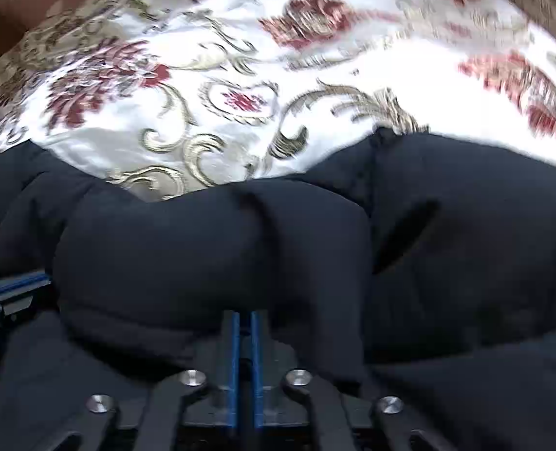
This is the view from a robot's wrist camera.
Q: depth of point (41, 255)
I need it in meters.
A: Around 0.147 meters.
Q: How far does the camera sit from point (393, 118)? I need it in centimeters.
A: 15.8 centimeters or so.
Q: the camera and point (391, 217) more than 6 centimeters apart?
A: Yes.
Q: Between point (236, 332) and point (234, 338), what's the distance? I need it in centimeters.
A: 0.4 centimeters or so.
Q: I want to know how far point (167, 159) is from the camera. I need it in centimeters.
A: It's about 22.1 centimeters away.
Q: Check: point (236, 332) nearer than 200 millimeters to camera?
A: Yes.
